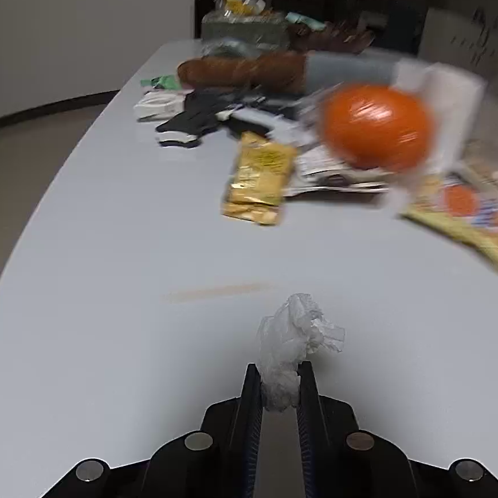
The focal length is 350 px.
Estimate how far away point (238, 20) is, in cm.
44.5
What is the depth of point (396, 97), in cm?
25.1
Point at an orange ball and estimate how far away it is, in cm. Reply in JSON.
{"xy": [376, 125], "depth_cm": 24.5}
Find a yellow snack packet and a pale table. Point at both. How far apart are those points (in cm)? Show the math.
Yellow snack packet: pixel (259, 180), depth ≈ 23.5 cm
Pale table: pixel (107, 320), depth ≈ 18.0 cm
Offset across the image ≈ 12.4 cm
Depth offset = 23.5 − 18.0 = 5.5 cm
Straight-line distance = √(offset across the image² + depth offset²) = √(12.4² + 5.5²) = 13.6 cm
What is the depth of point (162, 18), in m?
1.89
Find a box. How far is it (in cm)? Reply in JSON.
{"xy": [244, 31], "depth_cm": 45.1}
